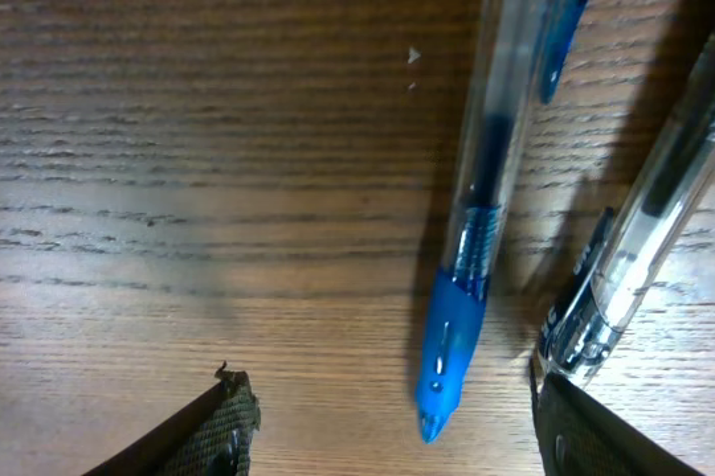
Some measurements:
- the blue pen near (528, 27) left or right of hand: Right
